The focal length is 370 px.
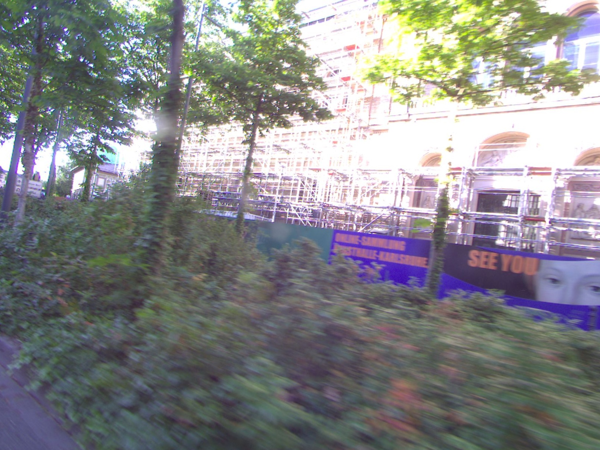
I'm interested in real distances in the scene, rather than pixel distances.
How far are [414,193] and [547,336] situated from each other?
55.9 feet

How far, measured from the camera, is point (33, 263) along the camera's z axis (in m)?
4.82

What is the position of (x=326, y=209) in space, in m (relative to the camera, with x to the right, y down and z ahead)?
(1.57, -0.85, 22.00)

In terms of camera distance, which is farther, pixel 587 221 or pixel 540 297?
pixel 587 221

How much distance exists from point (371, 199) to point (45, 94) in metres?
18.3

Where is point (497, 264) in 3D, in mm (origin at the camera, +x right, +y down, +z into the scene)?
(4261, 826, 7726)

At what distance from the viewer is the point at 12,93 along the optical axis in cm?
1558

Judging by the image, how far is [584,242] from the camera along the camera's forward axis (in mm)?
15918

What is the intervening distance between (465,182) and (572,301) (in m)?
10.7

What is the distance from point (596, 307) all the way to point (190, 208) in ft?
26.8

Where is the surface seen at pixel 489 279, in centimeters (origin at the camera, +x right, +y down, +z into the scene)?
(411, 113, 774)

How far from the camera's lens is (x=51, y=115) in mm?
6179

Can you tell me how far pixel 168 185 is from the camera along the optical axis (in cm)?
392

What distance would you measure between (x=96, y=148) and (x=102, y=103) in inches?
548

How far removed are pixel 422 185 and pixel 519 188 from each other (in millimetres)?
5075

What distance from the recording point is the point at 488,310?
5788 millimetres

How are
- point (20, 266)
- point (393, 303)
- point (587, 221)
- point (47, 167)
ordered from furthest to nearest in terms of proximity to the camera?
1. point (47, 167)
2. point (587, 221)
3. point (393, 303)
4. point (20, 266)

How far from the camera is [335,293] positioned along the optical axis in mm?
5391

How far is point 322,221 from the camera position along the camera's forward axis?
2310 cm

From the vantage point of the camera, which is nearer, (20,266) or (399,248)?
(20,266)

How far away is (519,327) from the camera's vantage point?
19.2ft

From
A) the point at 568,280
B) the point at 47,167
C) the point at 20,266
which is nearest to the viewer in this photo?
the point at 20,266

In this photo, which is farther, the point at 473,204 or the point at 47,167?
the point at 47,167
